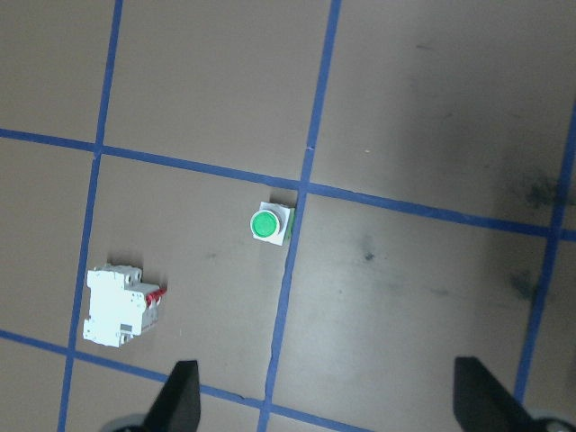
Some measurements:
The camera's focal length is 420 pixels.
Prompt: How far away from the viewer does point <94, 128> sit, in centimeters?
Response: 46.3 centimeters

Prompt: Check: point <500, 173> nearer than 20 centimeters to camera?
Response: nope

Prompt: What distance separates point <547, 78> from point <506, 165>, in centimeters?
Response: 8.7 centimeters

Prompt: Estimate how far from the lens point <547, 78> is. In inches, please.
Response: 15.1 inches

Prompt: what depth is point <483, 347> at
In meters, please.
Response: 0.403 meters

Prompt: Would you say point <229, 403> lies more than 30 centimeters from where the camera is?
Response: yep

